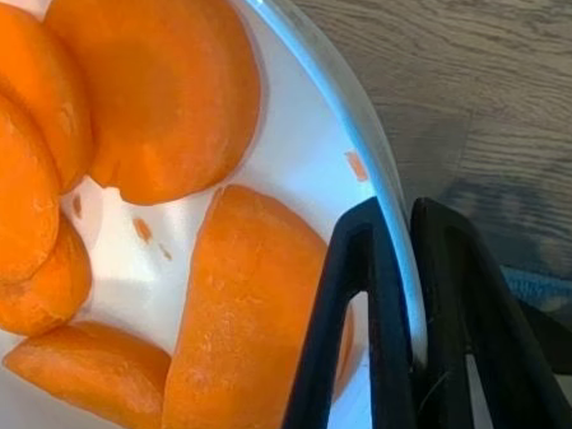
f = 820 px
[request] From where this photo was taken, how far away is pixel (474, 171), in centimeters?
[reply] roughly 78.3 centimeters
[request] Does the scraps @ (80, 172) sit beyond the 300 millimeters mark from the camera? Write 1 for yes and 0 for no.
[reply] 0
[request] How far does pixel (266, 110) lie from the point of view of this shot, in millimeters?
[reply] roughly 151 millimeters
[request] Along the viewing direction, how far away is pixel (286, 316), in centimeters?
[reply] roughly 15.3 centimeters
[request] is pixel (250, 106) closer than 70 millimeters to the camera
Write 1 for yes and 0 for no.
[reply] 0
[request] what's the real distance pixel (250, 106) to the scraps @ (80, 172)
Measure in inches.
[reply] roughly 1.3 inches
